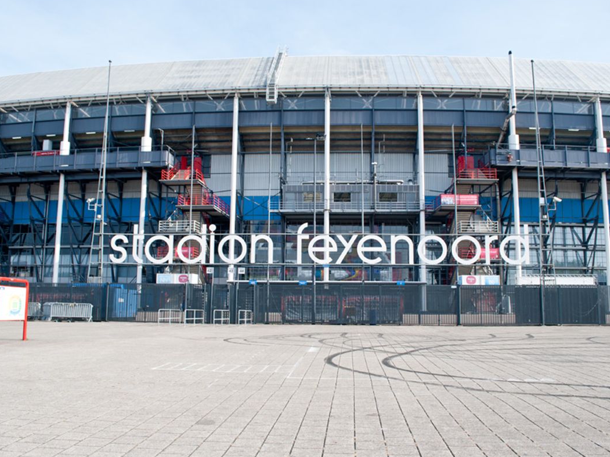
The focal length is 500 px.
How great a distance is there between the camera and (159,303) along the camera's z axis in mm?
29864

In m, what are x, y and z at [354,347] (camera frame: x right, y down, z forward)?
(1.53, 3.66, 15.35)

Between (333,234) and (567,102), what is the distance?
2752 centimetres

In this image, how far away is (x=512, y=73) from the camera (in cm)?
4196

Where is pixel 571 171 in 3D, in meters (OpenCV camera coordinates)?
(23.94, -5.07, 44.82)

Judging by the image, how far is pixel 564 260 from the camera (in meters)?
47.2

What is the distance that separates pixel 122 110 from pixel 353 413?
46.0 meters

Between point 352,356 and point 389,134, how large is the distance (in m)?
36.9

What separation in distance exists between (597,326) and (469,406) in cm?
2514

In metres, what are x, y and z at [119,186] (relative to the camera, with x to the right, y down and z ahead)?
(-18.40, -4.17, 49.86)

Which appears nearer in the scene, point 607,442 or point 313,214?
point 607,442

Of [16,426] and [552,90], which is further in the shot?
[552,90]

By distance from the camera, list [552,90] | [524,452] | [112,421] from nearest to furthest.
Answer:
1. [524,452]
2. [112,421]
3. [552,90]

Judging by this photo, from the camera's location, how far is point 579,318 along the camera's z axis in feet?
93.2

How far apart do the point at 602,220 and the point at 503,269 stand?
515 inches

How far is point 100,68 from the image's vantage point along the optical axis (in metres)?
55.1

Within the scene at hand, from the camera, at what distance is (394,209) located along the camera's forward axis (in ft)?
143

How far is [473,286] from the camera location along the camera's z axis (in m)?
28.7

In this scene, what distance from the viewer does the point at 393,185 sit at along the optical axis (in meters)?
44.3

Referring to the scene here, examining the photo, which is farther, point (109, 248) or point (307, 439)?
point (109, 248)

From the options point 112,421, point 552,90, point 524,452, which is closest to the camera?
point 524,452

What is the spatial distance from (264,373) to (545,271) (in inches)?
1614

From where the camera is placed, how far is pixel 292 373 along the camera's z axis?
10060 mm
